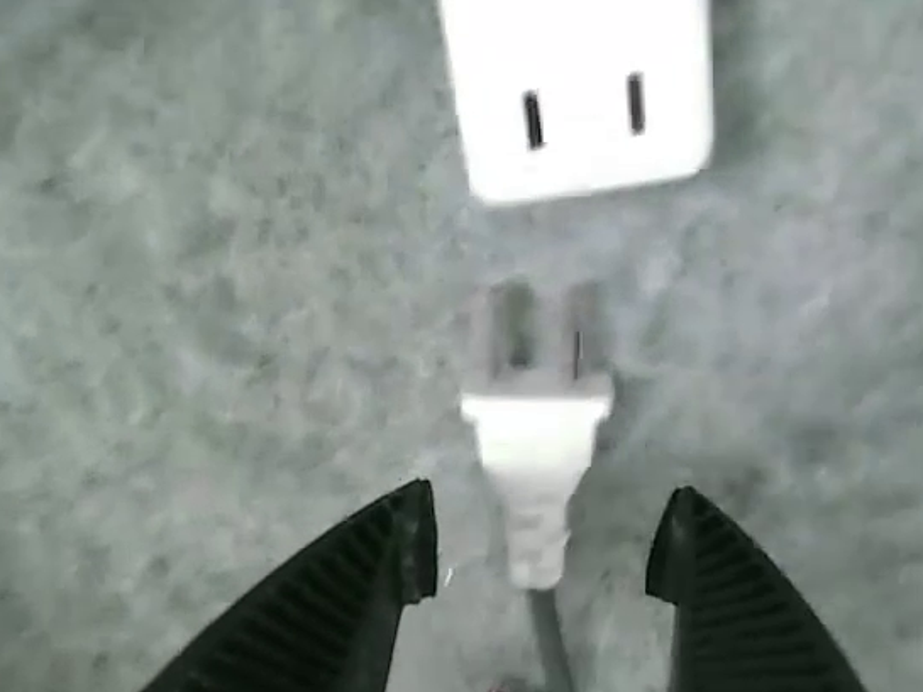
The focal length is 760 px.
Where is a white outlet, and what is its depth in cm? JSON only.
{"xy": [581, 76], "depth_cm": 9.3}
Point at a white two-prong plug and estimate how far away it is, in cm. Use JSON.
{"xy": [537, 398], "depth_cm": 12.9}
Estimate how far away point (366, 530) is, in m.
0.117
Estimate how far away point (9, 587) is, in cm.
16.7
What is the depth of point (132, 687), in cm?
17.9
